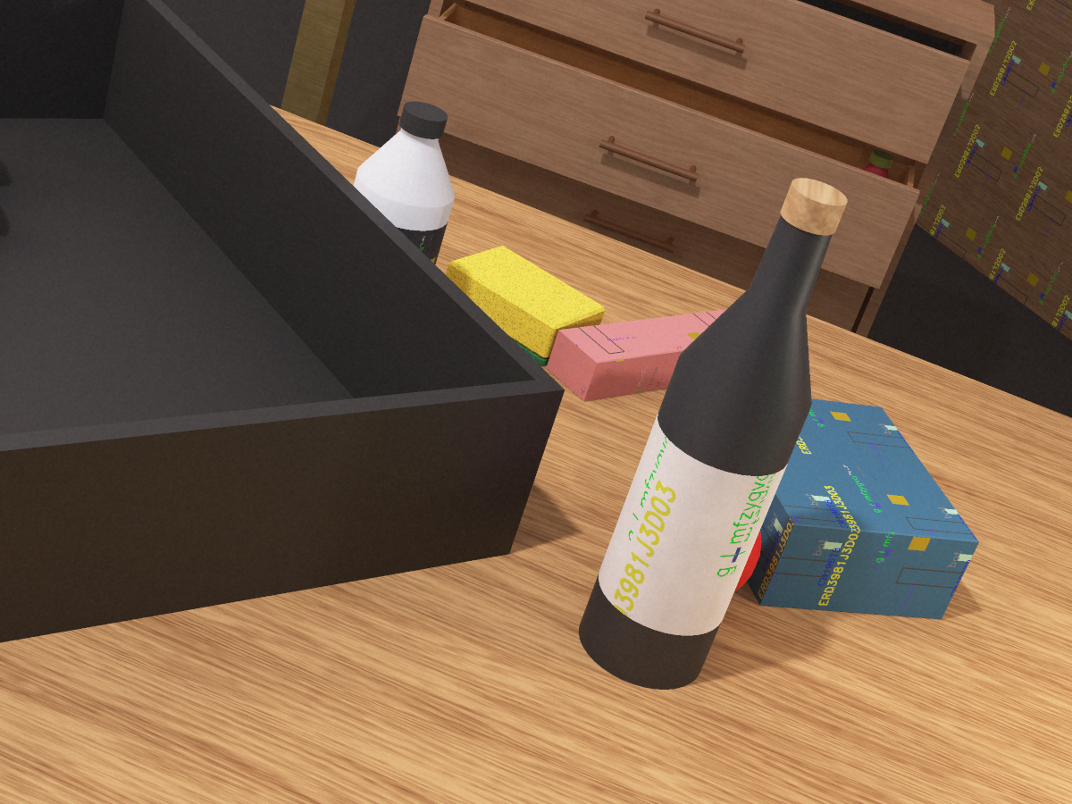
Operator: What distance separates the bottle located at [712, 463] from the camera?
Options: 3.2 ft | 5.7 ft | 10.1 ft
Robot: 3.2 ft
Operator: As seen in the photo, which lies farther from the camera: the box located at [859, 523] or pixel [530, 297]?
Options: the box located at [859, 523] | pixel [530, 297]
Robot: pixel [530, 297]
Operator: How far is the sponge located at [523, 299] from me, looking through this camera?
Options: 10.4 ft | 6.8 ft | 2.9 ft | 4.5 ft
Robot: 4.5 ft
Operator: Depth-wise, pixel [982, 212] or pixel [640, 20]: which comes first?
Options: pixel [982, 212] | pixel [640, 20]
Robot: pixel [640, 20]
Operator: depth of pixel [880, 591]
Options: 3.9 ft | 1.8 ft
Robot: 3.9 ft
Operator: How far off is pixel [866, 591] from whoever took this picture?
Options: 2.3 ft | 6.4 ft | 3.9 ft
Robot: 3.9 ft
Operator: Less than 7.2 ft from the camera: is that where pixel [71, 247] is?
Options: Yes | No
Robot: Yes
